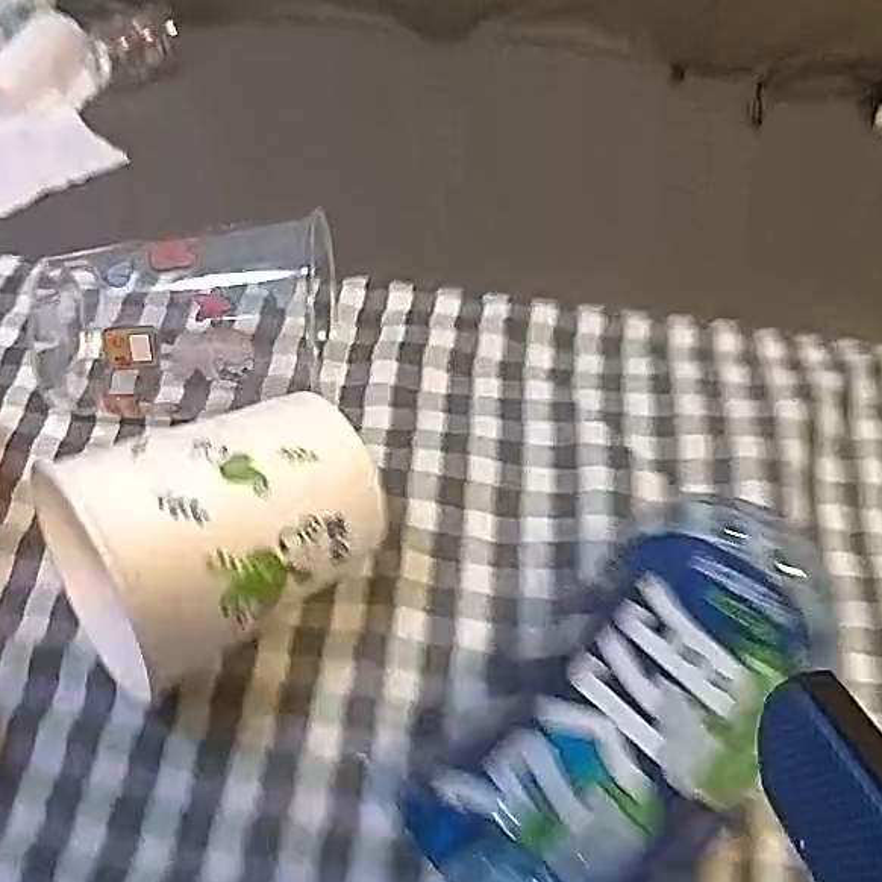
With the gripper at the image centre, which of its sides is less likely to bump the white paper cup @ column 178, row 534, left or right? right
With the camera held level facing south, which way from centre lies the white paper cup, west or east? east
